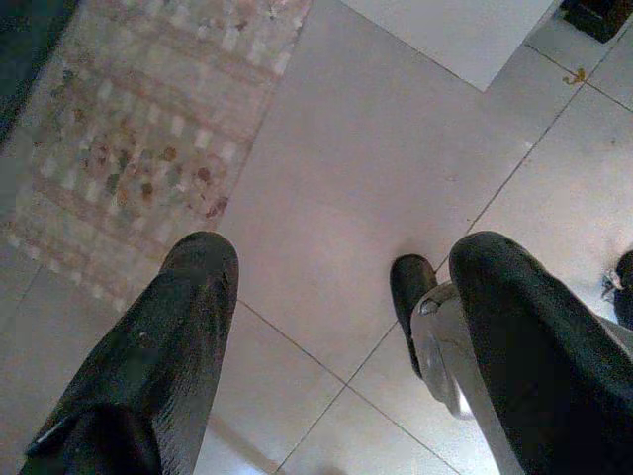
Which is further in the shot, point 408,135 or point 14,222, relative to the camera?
point 14,222

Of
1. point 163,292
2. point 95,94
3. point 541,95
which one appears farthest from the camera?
point 95,94

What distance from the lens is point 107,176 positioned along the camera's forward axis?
69.5cm

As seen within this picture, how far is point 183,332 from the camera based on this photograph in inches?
2.55

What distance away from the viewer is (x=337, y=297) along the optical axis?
63.2cm

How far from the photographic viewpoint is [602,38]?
525 millimetres

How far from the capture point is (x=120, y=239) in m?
0.70

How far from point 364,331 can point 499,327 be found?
564 mm

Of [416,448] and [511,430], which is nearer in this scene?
[511,430]

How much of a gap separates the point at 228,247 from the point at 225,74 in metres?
0.61

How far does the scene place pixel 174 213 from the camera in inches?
26.54

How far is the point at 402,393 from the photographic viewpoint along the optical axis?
24.67 inches

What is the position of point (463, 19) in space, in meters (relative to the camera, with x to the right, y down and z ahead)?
(0.156, -0.234, 0.428)

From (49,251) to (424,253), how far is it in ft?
2.19

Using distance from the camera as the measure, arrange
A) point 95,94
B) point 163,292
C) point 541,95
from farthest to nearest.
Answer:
point 95,94
point 541,95
point 163,292

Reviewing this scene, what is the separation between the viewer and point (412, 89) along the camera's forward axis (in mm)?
584

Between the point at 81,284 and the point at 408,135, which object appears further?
the point at 81,284

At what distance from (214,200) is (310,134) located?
0.19 m

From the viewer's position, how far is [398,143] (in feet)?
1.95

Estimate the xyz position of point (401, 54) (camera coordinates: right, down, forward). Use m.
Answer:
(0.121, -0.266, 0.583)

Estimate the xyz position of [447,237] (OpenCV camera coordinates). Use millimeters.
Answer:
(191, 1, 593)

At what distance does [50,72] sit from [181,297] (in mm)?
829

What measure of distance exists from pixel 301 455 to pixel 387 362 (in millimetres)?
220
